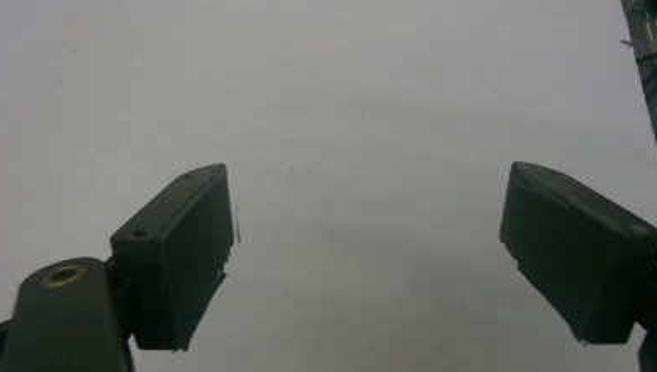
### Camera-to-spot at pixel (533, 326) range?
Depth: 120 mm.

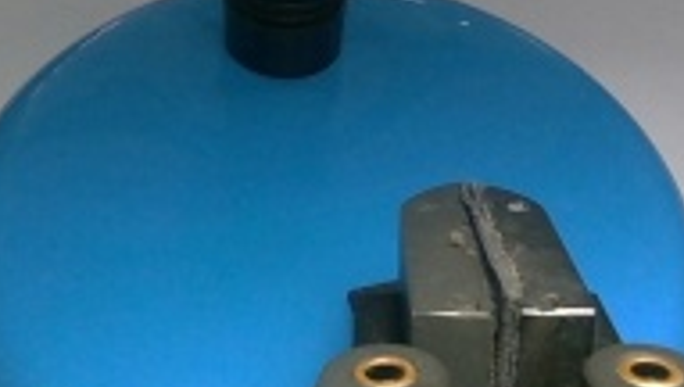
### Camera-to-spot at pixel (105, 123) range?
Depth: 147 mm.

